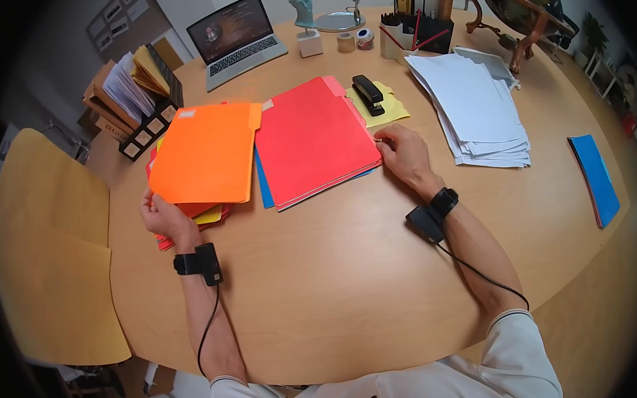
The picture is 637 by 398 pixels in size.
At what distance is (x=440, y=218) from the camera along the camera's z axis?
322 mm

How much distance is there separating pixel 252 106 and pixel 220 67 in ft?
1.15

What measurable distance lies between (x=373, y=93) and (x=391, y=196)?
0.748 ft

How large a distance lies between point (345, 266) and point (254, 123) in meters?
0.38

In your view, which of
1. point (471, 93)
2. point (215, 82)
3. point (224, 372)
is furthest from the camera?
point (215, 82)

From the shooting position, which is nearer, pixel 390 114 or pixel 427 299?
pixel 427 299

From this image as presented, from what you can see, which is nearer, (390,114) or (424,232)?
(424,232)

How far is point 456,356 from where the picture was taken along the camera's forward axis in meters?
0.26

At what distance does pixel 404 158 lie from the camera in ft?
1.14

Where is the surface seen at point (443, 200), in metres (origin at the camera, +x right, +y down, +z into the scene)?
(0.201, 0.002, 0.320)

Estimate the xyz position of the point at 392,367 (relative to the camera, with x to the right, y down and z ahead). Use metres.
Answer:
(0.121, 0.281, 0.276)

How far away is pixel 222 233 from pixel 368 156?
1.100 feet

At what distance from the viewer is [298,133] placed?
1.518 ft

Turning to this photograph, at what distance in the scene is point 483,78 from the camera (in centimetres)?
42.6

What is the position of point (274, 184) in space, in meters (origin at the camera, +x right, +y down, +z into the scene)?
(-0.086, -0.029, 0.431)

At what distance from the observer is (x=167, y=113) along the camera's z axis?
1.818ft

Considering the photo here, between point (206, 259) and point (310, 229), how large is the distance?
7.58 inches

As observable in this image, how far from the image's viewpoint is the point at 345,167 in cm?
41.7

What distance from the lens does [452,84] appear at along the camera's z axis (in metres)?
0.42

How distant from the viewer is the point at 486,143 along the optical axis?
0.37 m

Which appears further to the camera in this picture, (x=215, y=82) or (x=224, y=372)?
(x=215, y=82)

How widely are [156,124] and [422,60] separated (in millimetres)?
823

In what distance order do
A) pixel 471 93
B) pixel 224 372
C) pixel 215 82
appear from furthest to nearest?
pixel 215 82 > pixel 471 93 > pixel 224 372
